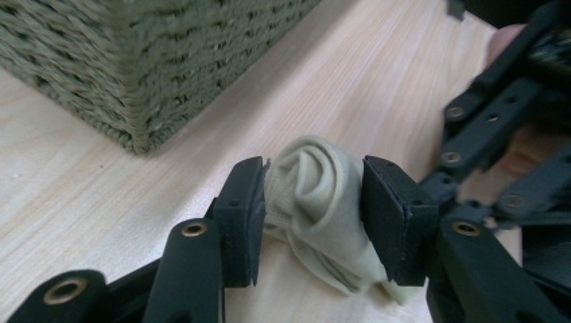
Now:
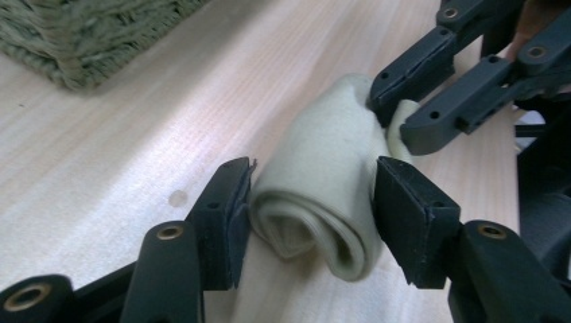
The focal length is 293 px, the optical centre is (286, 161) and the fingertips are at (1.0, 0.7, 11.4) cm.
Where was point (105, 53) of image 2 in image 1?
[164, 123]
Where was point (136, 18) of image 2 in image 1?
[190, 97]
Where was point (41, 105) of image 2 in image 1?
[115, 166]
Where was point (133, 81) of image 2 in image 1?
[183, 144]
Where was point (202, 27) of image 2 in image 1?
[238, 95]
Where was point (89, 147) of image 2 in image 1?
[149, 201]
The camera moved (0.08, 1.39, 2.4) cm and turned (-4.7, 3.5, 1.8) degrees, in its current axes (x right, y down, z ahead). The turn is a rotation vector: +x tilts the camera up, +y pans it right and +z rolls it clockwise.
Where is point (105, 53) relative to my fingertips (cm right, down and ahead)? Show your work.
Same point in image 1: (164, 123)
Lens distortion: small
With the camera's turn undone = (164, 123) rotated by (4.7, -3.5, -1.8) degrees = (139, 101)
Parallax in y = 101 - 53 = 48 px
Pixels from centre = 101 - 161 = -60 px
Depth = (focal length * move down - pixels from centre * move ahead) / parallax = (293 * 1.39 - (-60) * 2.4) / 48 = (407.27 - (-144)) / 48 = 551.27 / 48 = 11.5 cm
Right of the camera = (x - centre x) * depth / focal length = (105 - 286) * 11.5 / 293 = -7.1 cm
Down from the camera = (y - centre y) * depth / focal length = (53 - 161) * 11.5 / 293 = -4.2 cm
From the fingertips = (right, down, depth) - fingertips = (-7.1, -4.2, 11.5) - (1.0, 0.7, 11.4) = (-8.1, -4.9, 0.1) cm
Would closing now pinch that exact spot? no
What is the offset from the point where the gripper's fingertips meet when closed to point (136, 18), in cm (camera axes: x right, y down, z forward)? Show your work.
Same point in image 1: (190, 97)
Lens distortion: small
With the camera's turn undone = (190, 97) rotated by (4.7, -3.5, -1.8) degrees = (165, 73)
Parallax in y = 73 - 18 = 55 px
Pixels from centre = 73 - 161 = -88 px
Depth = (focal length * move down - pixels from centre * move ahead) / parallax = (293 * 1.39 - (-88) * 2.4) / 55 = (407.27 - (-211.2)) / 55 = 618.47 / 55 = 11.2 cm
Right of the camera = (x - centre x) * depth / focal length = (136 - 286) * 11.2 / 293 = -5.7 cm
Down from the camera = (y - centre y) * depth / focal length = (18 - 161) * 11.2 / 293 = -5.5 cm
From the fingertips = (right, down, depth) - fingertips = (-5.7, -5.5, 11.2) - (1.0, 0.7, 11.4) = (-6.7, -6.2, -0.2) cm
Would closing now pinch that exact spot? no
